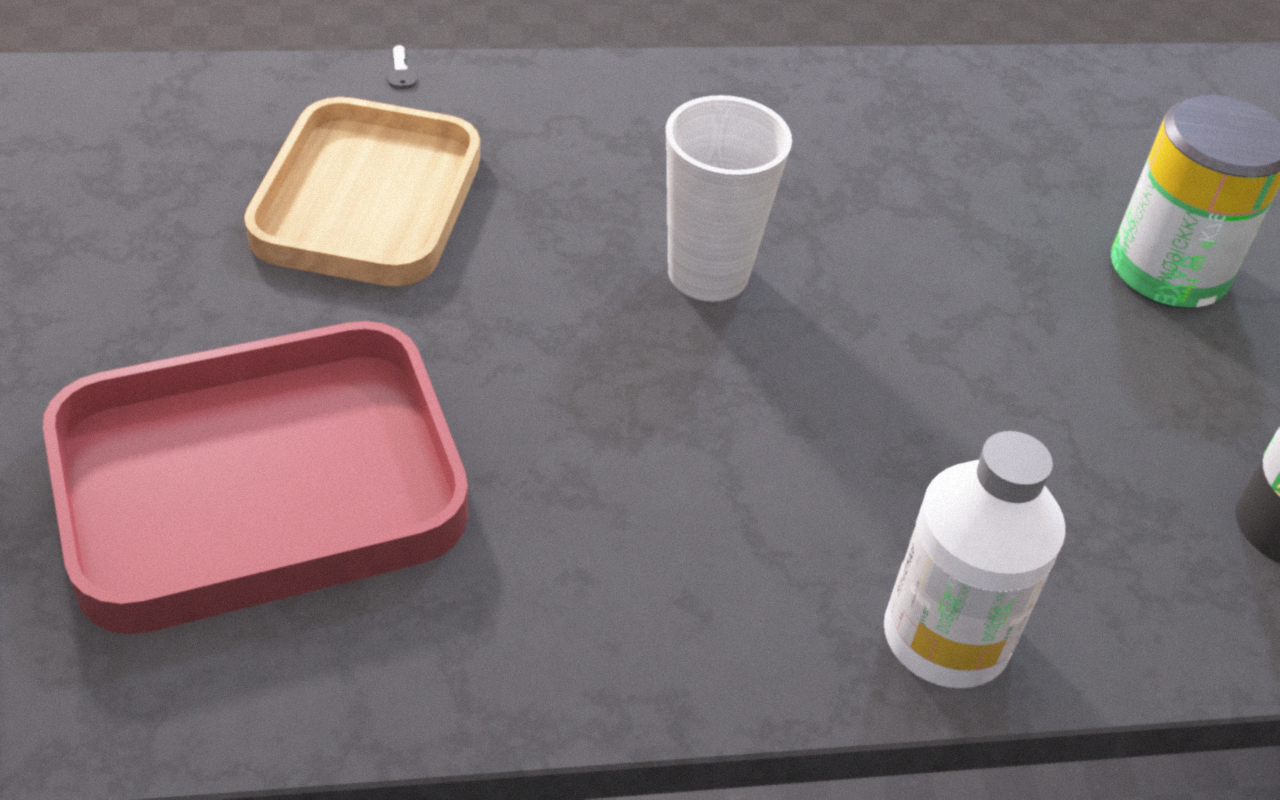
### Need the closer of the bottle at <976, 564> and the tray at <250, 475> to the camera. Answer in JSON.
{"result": "bottle"}

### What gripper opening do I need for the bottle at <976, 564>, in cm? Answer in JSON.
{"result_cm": 6.1}

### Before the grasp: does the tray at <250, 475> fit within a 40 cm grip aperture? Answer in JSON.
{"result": true}

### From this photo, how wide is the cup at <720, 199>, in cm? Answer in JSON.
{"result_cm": 5.9}

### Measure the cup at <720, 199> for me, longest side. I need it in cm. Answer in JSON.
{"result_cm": 11.7}

